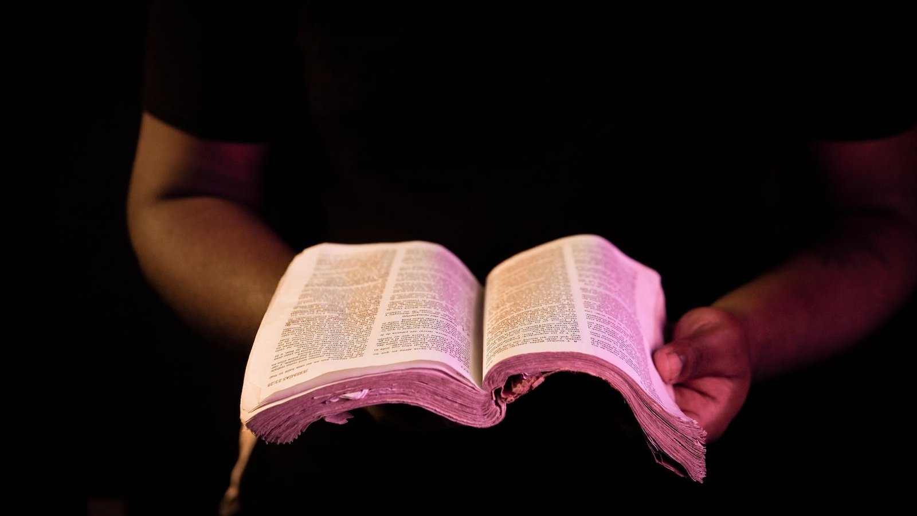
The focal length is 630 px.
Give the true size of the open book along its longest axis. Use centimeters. 25.0 centimeters
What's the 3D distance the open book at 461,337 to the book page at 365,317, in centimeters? 6.4 centimeters
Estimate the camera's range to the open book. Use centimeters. 40.1 centimeters
